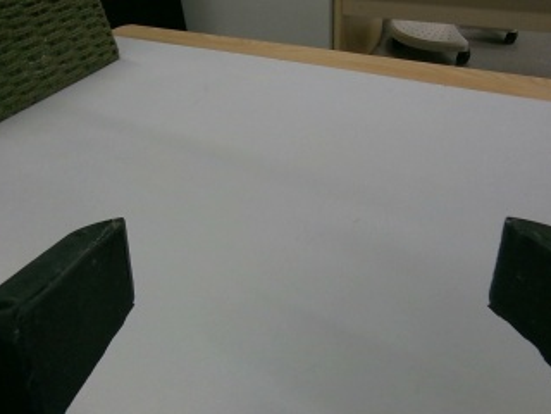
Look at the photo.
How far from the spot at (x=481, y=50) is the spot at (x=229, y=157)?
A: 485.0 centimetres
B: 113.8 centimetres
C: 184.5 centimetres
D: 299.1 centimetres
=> C: 184.5 centimetres
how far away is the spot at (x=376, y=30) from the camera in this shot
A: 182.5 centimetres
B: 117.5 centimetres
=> A: 182.5 centimetres
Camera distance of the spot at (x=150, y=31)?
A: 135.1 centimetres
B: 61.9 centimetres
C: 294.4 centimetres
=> B: 61.9 centimetres
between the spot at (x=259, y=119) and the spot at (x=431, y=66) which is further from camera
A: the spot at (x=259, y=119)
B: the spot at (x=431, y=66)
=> B: the spot at (x=431, y=66)
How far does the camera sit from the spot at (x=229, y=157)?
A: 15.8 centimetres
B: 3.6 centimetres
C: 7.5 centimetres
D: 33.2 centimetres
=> D: 33.2 centimetres
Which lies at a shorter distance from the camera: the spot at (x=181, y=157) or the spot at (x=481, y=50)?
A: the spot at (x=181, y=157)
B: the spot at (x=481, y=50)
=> A: the spot at (x=181, y=157)
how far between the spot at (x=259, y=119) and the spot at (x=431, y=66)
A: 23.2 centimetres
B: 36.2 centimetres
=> A: 23.2 centimetres
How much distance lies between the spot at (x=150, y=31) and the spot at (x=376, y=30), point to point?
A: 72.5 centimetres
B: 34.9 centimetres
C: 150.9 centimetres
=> C: 150.9 centimetres
